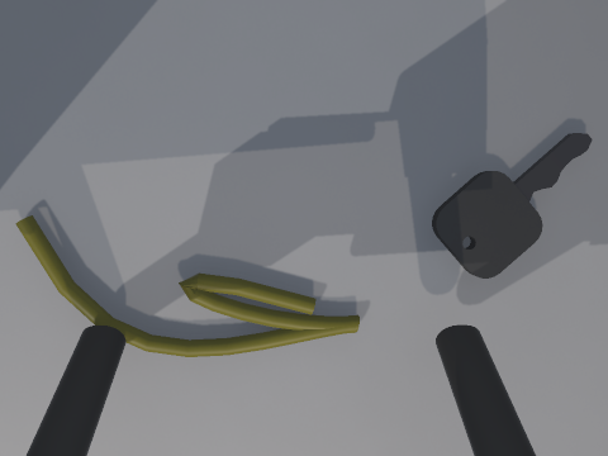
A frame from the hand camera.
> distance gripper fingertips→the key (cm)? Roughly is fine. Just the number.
7
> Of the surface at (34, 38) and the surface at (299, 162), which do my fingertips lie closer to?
surface at (299, 162)
